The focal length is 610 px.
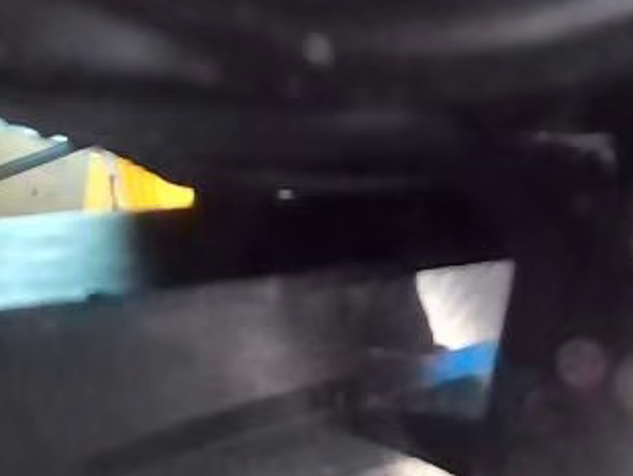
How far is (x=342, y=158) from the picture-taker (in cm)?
6.3

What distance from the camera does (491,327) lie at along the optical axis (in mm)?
87

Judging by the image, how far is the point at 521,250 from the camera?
65mm

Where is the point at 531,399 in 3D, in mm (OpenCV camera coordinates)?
(23, 17, 61)

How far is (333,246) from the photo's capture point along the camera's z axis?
3.41 inches

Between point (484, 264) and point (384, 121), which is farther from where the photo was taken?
point (484, 264)

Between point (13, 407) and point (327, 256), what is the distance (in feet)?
0.144

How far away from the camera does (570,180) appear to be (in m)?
0.060

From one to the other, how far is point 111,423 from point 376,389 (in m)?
0.037

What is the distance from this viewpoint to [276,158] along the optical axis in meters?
0.064

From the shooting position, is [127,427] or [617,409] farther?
[127,427]

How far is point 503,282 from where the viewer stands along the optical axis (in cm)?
8.6

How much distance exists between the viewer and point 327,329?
3.32 inches

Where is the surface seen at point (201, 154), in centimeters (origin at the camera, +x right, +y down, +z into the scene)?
(-1.1, -0.8, 6.4)

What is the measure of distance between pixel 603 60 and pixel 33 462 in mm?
78

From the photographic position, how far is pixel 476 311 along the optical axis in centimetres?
8.7

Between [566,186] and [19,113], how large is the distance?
5.3cm

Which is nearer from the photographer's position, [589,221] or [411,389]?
[589,221]

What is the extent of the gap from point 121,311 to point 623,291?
58 mm

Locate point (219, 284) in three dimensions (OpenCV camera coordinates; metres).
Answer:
(-0.012, 0.006, 0.080)
